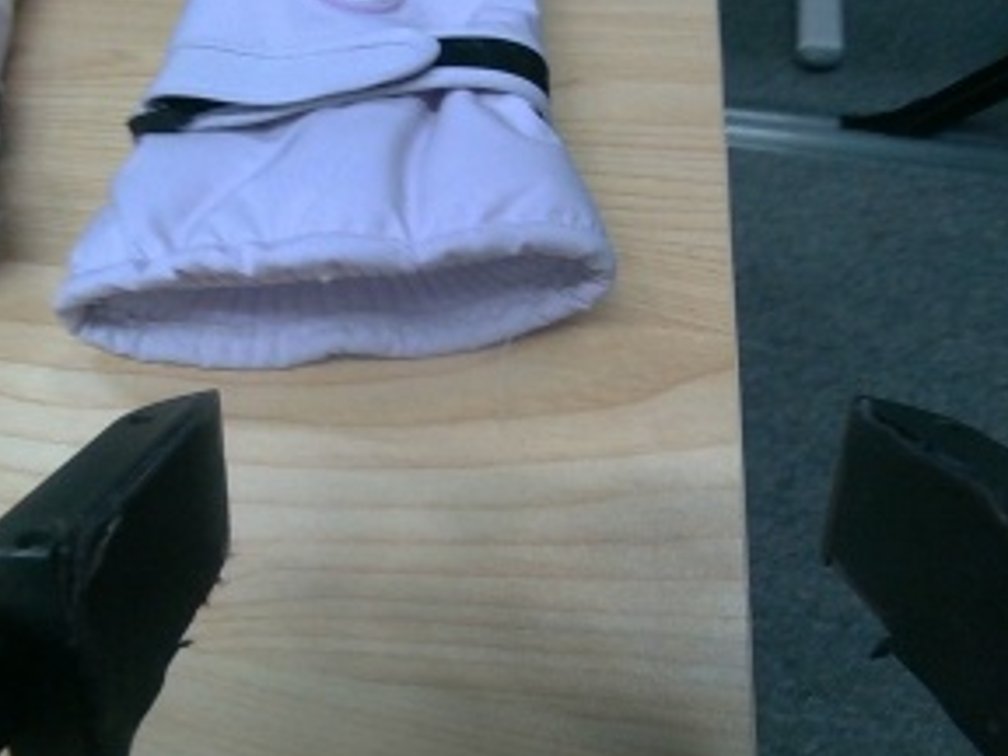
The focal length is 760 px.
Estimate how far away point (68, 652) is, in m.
0.064
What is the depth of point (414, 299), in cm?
16.1
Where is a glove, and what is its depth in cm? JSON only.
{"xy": [351, 211], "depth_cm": 14.9}
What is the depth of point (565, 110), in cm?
22.1
